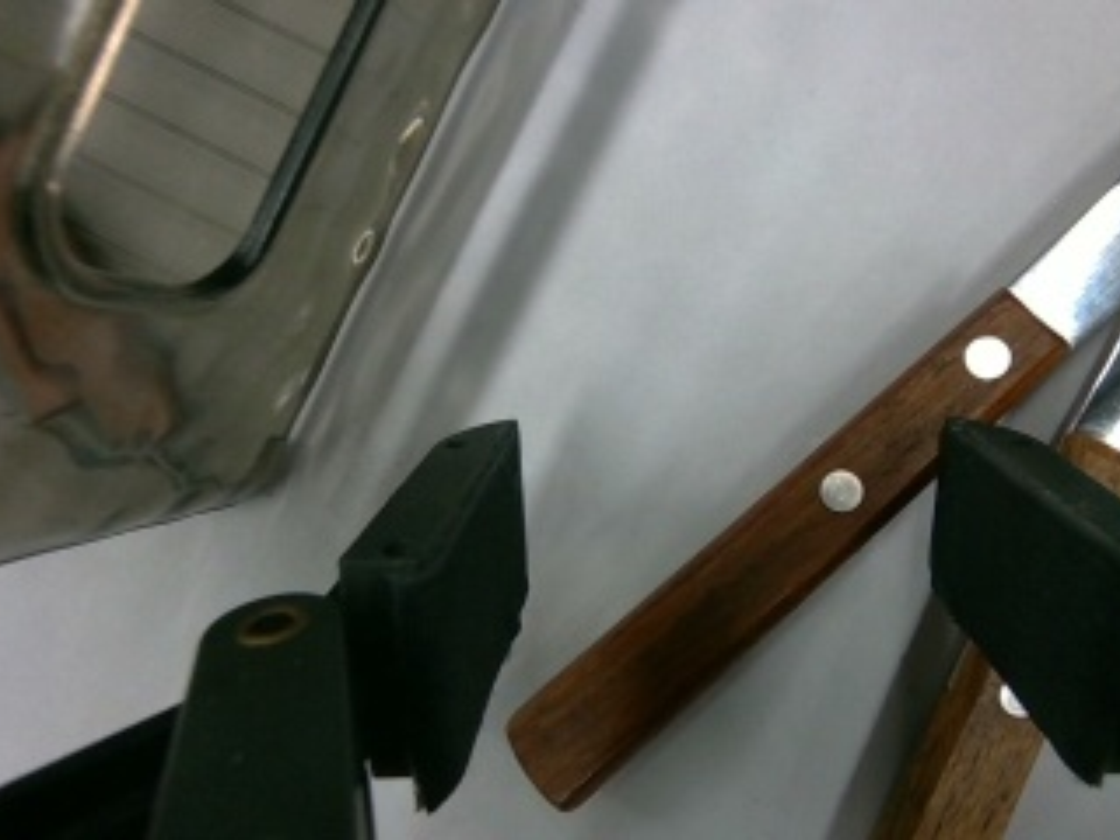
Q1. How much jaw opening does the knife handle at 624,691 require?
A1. 1.5 cm

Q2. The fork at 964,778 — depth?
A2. 10.8 cm

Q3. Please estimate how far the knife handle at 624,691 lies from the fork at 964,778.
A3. 5.0 cm

